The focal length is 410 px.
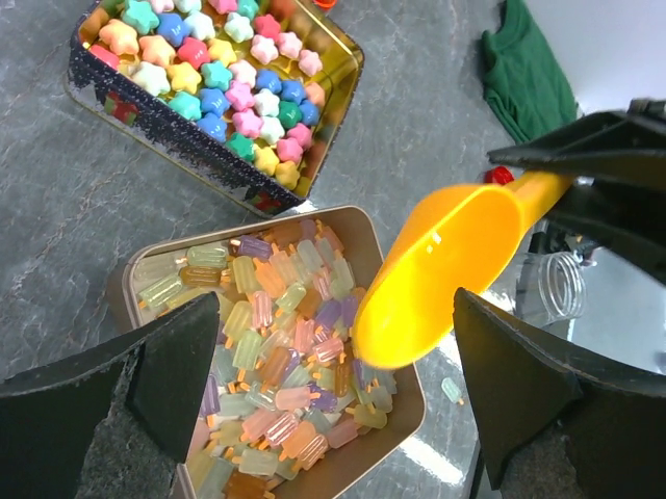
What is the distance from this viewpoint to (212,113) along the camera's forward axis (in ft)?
0.994

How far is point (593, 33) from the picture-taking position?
727 millimetres

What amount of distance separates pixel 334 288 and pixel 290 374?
7.9cm

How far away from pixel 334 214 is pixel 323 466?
0.192m

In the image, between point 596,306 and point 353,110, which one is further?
point 596,306

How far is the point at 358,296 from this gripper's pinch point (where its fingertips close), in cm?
20.4

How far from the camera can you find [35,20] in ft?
0.839

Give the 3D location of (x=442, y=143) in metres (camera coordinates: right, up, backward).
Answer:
(0.129, 0.133, -0.506)

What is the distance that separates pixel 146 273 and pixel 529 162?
25.4 cm

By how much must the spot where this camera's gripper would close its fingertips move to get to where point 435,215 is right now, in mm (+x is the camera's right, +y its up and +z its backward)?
(44, 34, -32)

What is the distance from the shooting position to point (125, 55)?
0.278 meters

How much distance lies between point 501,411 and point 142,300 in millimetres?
231

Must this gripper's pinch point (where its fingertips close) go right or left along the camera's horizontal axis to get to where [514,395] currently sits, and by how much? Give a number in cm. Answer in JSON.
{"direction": "right", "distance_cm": 4.3}

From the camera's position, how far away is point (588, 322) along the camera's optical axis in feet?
2.182

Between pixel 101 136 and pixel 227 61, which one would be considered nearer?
pixel 101 136

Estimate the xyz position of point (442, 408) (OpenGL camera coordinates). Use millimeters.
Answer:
(107, -162, -418)

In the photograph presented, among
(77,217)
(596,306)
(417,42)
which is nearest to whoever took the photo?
(77,217)

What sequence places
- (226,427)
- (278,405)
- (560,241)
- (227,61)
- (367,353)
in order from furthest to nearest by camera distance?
(560,241) > (227,61) > (278,405) > (226,427) > (367,353)

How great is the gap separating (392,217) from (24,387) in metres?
0.376

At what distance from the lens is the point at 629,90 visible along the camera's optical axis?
0.776m

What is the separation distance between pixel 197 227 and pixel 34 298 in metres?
0.106

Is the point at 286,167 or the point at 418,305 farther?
the point at 286,167

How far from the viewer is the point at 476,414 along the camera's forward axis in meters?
0.124

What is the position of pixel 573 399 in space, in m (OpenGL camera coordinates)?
(0.042, -0.027, -0.072)

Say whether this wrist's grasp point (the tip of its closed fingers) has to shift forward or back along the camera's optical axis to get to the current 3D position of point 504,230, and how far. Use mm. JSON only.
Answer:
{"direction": "forward", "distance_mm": 68}

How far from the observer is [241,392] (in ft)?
0.941

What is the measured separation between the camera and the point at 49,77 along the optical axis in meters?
0.255
